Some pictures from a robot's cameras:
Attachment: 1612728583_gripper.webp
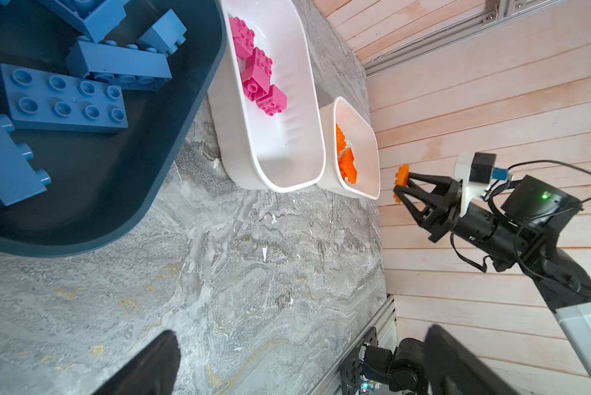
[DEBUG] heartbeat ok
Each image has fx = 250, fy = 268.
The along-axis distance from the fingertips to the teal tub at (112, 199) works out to 10.8 centimeters.
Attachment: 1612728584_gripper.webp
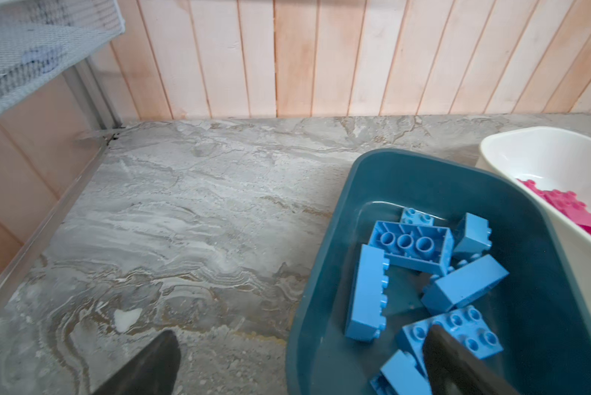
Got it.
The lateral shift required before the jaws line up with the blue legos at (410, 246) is 9.6 centimeters to the right.
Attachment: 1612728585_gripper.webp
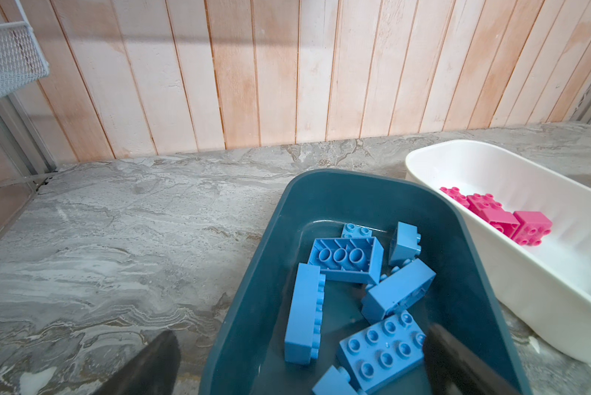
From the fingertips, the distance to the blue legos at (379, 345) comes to 11.8 centimeters.
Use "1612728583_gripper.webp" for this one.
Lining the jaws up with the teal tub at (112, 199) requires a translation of 13.8 centimeters to the left and 0.2 centimeters up.
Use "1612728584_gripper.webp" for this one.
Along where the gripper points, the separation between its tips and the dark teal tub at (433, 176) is 17.9 centimeters.
